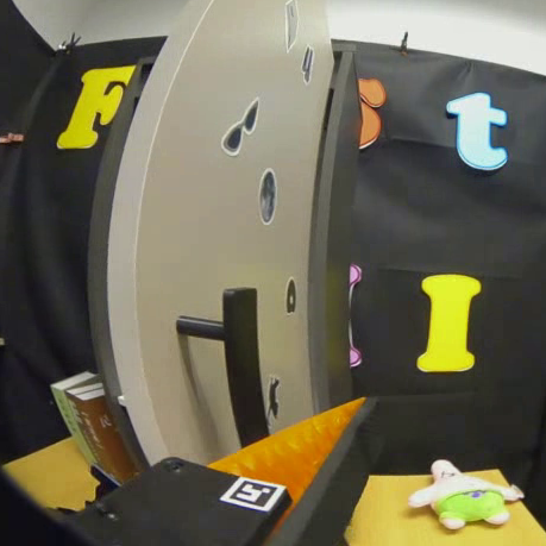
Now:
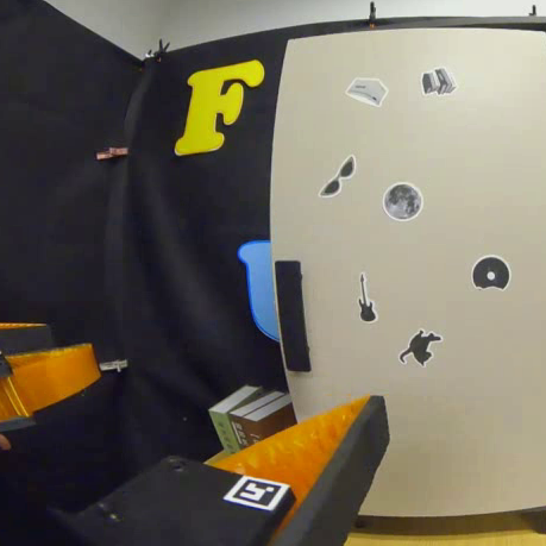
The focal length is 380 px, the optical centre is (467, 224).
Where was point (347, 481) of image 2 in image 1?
on the gripper
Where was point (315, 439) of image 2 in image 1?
on the gripper
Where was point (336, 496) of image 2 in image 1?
on the gripper
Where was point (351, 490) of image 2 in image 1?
on the gripper
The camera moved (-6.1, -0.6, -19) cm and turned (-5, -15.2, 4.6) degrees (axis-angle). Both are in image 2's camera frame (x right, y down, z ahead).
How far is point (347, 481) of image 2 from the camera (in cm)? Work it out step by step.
In image 1: it moves with the camera, so can't triangulate
Estimated depth ≈ 8.8 cm
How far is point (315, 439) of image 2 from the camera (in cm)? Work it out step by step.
In image 1: it moves with the camera, so can't triangulate
Estimated depth ≈ 10.2 cm
